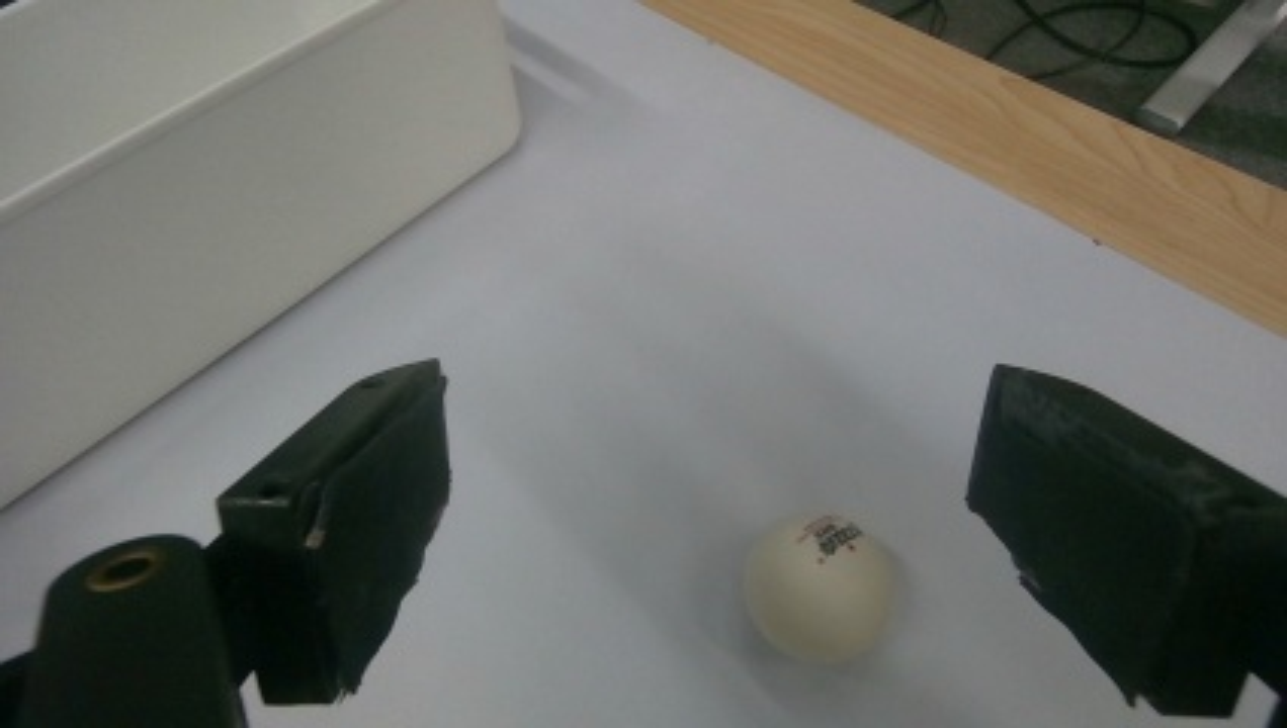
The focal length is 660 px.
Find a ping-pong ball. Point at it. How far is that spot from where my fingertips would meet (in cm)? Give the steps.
Where the fingertips would meet: pixel (694, 401), depth ≈ 11.2 cm
Ping-pong ball: pixel (821, 568), depth ≈ 16.8 cm
Forward = object depth - fingertip depth = 16.8 - 11.2 = 5.6 cm
Right of the fingertips ≈ 3.7 cm
Down from the fingertips ≈ 4.6 cm
Distance = √(forward² + right² + down²) = √(5.6² + 3.7² + 4.6²) = 8.1 cm
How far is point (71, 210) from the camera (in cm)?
18.4
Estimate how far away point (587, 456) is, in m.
0.229
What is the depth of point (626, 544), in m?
0.214
